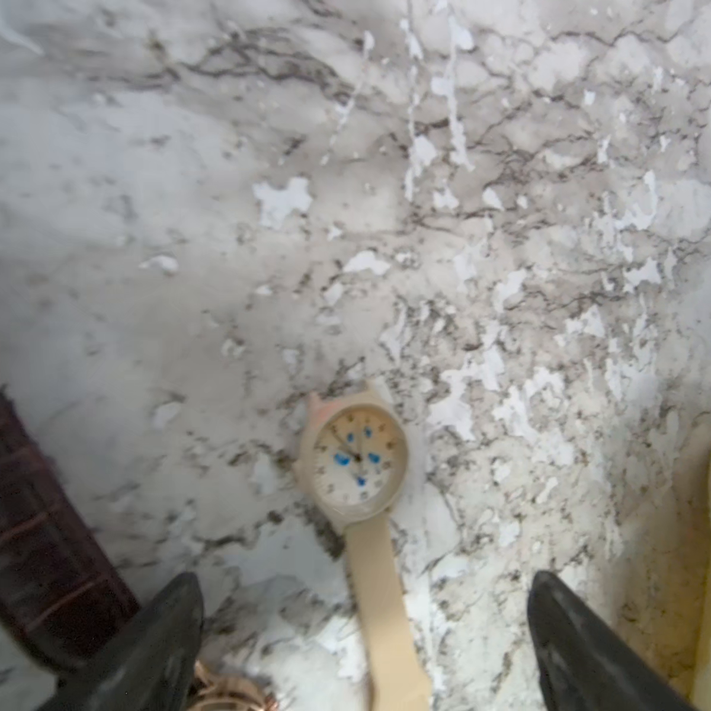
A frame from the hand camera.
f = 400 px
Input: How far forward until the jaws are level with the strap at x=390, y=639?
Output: 0.5 in
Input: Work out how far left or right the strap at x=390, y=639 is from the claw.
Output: 0.4 in to the right
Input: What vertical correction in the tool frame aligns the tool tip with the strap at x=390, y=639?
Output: 1.5 in down
